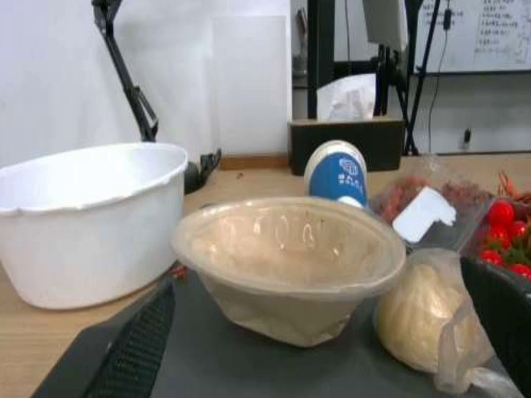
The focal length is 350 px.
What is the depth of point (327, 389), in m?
0.25
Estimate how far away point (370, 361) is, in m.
0.27
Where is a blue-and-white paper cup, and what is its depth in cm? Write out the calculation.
Position in the image: (337, 172)
Edges: (306, 163), (366, 177)
Span in pixels = √((366 - 306)² + (177 - 163)²) = 62 px
True span ≈ 7.9 cm
Depth = focal length × true span / span in pixels = 350 × 7.9 / 62 = 44.6 cm
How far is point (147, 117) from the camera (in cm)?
63.6
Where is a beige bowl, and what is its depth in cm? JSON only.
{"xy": [287, 261], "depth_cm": 34.6}
